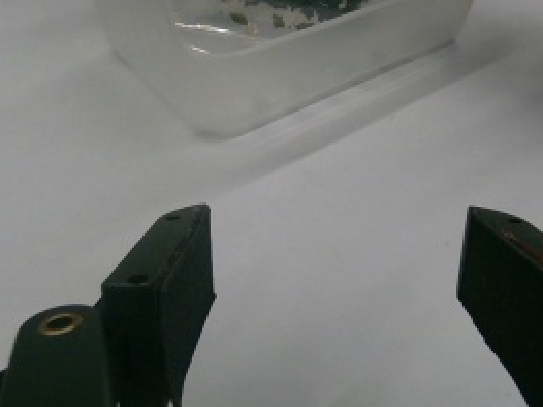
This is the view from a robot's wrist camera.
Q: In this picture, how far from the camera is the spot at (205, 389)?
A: about 14.7 centimetres
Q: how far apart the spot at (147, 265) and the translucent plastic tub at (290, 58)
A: about 16.8 centimetres
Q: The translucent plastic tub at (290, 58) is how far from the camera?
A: about 21.9 centimetres
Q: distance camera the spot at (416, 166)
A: about 22.5 centimetres
